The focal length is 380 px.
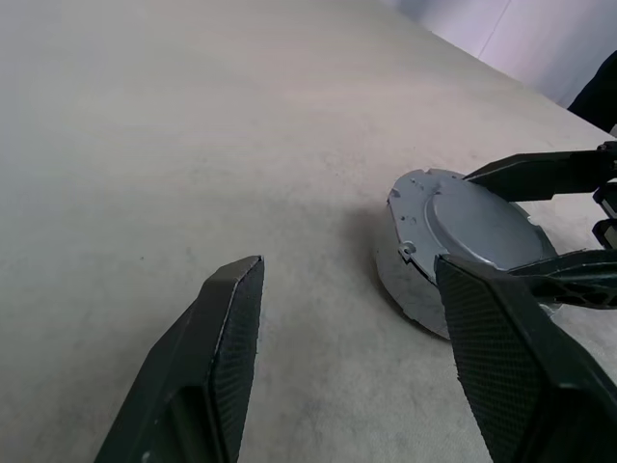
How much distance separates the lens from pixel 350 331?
0.177 meters

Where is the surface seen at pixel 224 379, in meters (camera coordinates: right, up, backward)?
(-0.015, -0.025, -0.065)

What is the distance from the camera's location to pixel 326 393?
15.4 centimetres

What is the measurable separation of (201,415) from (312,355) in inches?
4.22

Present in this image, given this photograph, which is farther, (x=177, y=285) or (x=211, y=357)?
(x=177, y=285)

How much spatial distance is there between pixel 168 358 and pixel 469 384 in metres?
0.064

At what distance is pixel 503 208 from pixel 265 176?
0.137 metres

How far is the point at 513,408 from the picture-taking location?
66 millimetres

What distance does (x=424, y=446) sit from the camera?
14.9 centimetres

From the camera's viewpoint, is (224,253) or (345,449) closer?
(345,449)

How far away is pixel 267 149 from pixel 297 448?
0.182m

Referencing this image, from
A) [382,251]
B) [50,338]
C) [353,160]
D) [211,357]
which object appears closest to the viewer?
[211,357]

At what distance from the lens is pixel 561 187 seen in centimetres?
20.1

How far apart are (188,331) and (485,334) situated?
0.057 meters

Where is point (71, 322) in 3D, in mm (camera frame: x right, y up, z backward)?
(-91, -34, -144)

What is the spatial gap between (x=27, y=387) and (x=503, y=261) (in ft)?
0.618

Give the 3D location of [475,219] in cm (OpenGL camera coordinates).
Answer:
(8.0, 0.7, -18.3)

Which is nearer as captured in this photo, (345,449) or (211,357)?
(211,357)

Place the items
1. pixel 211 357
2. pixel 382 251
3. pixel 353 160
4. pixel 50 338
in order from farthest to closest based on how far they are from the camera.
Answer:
1. pixel 353 160
2. pixel 382 251
3. pixel 50 338
4. pixel 211 357

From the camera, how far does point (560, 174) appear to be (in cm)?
19.6

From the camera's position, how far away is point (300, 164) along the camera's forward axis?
25.5 cm

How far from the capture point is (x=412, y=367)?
0.173 m

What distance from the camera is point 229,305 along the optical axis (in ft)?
0.237
